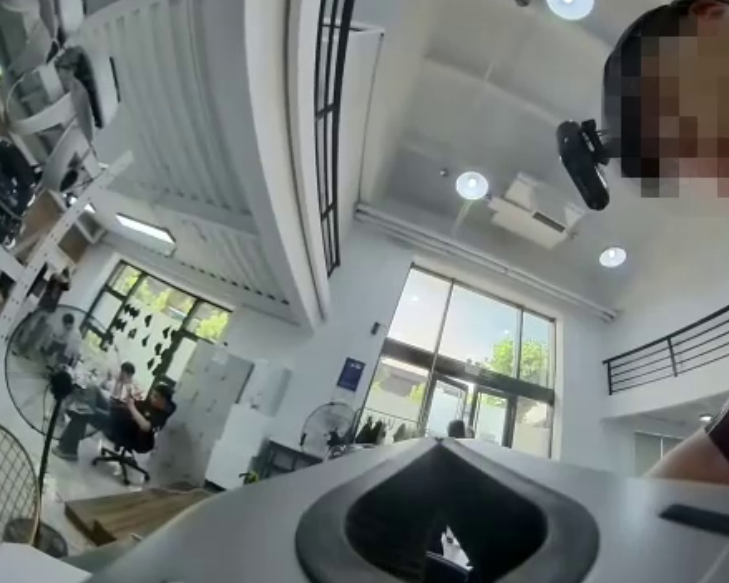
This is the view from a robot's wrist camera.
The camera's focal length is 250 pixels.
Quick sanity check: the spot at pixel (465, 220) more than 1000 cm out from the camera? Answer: no
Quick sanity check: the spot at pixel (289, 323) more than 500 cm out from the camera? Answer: no
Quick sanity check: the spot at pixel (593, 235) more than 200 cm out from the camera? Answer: yes
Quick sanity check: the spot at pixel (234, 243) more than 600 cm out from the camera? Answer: no
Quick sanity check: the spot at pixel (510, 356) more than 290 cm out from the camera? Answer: yes
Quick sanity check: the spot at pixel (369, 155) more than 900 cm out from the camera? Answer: no
